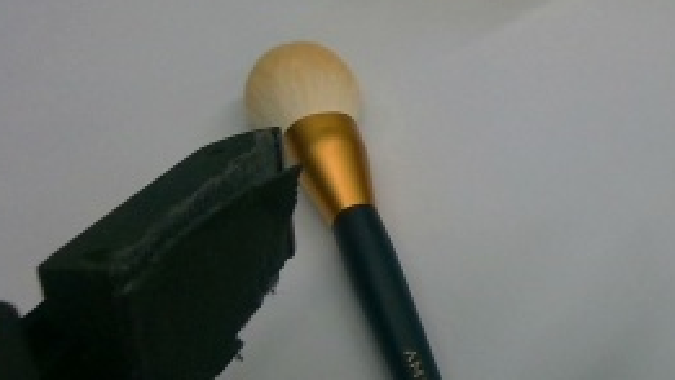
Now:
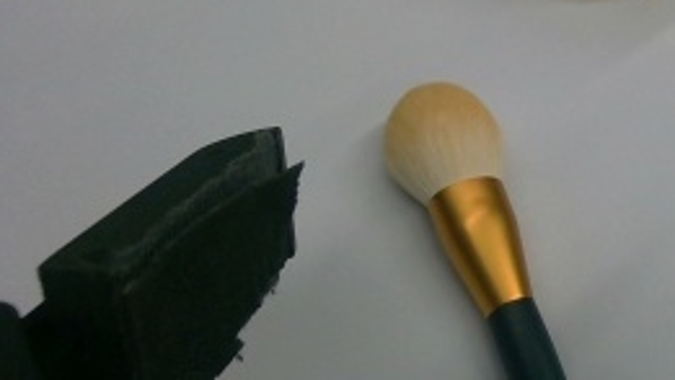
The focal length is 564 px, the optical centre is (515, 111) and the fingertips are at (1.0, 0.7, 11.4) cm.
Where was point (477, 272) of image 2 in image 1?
[321, 187]
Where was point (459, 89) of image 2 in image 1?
[318, 46]
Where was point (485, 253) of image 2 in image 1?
[329, 170]
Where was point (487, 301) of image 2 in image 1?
[329, 210]
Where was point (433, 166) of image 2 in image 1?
[286, 105]
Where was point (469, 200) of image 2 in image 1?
[318, 128]
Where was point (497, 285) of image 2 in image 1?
[339, 195]
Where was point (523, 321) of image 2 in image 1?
[364, 226]
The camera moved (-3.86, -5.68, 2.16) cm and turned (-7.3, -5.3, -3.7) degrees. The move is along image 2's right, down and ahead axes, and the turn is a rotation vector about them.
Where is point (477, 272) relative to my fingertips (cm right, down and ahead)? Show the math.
Match in image 1: (321, 187)
Lens distortion: small
Corrected for the turn = (321, 187) rotated by (7.3, 5.3, 3.7) degrees = (377, 103)
Parallax in y = 103 - 272 = -169 px
Pixels from centre = 103 - 111 = -8 px
Depth = (focal length * move down - pixels from centre * move ahead) / parallax = (564 * (-5.68) - (-8) * 2.16) / (-169) = (-3203.52 - (-17.28)) / (-169) = -3186.24 / (-169) = 18.9 cm
Right of the camera = (x - centre x) * depth / focal length = (477 - 515) * 18.9 / 564 = -1.3 cm
Down from the camera = (y - centre y) * depth / focal length = (272 - 111) * 18.9 / 564 = 5.4 cm
Offset = (right, down, depth) - fingertips = (-1.3, 5.4, 18.9) - (1.0, 0.7, 11.4) = (-2.3, 4.7, 7.5) cm
Between the fingers? no
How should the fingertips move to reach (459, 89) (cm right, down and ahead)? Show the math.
Match in image 1: (318, 46)
Lens distortion: small
Corrected for the turn = (318, 46) rotated by (7.3, 5.3, 3.7) degrees = (378, -36)
Parallax in y = -36 - 89 = -125 px
Pixels from centre = -36 - 111 = -147 px
Depth = (focal length * move down - pixels from centre * move ahead) / parallax = (564 * (-5.68) - (-147) * 2.16) / (-125) = (-3203.52 - (-317.52)) / (-125) = -2886 / (-125) = 23.1 cm
Right of the camera = (x - centre x) * depth / focal length = (459 - 515) * 23.1 / 564 = -2.3 cm
Down from the camera = (y - centre y) * depth / focal length = (89 - 111) * 23.1 / 564 = -0.9 cm
Offset = (right, down, depth) - fingertips = (-2.3, -0.9, 23.1) - (1.0, 0.7, 11.4) = (-3.3, -1.6, 11.7) cm
Between the fingers? no
